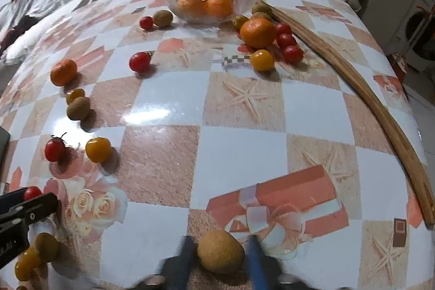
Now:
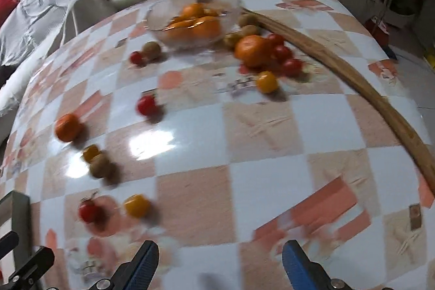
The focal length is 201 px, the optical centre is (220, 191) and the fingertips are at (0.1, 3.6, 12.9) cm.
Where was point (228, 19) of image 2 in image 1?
[242, 3]
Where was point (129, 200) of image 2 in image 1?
[91, 140]
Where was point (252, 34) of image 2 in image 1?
[260, 18]
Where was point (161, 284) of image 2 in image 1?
[100, 239]
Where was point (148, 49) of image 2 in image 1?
[159, 16]
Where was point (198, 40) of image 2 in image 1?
[208, 17]
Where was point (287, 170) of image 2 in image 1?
[262, 144]
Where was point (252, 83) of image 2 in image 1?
[248, 60]
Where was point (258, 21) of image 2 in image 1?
[271, 12]
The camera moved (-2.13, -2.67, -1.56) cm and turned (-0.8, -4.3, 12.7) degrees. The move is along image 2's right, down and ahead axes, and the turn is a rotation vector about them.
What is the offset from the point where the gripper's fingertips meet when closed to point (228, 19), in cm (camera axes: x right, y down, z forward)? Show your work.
In image 1: (242, 3)
Lens distortion: too large to triangulate
Depth by eye ≈ 16.0 cm
Right of the camera ≈ 0.9 cm
Down from the camera ≈ -18.9 cm
From the fingertips = (right, down, depth) - fingertips = (0.9, -18.9, 16.0) - (0.1, 3.6, 12.9) = (0.8, -22.5, 3.1) cm
Between the fingers? no
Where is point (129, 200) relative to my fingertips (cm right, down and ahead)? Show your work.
In image 1: (91, 140)
Lens distortion: too large to triangulate
Depth by eye ≈ 15.3 cm
Right of the camera ≈ -7.5 cm
Down from the camera ≈ 0.7 cm
From the fingertips = (right, down, depth) - fingertips = (-7.5, 0.7, 15.3) - (0.1, 3.6, 12.9) = (-7.6, -2.9, 2.4) cm
Between the fingers? no
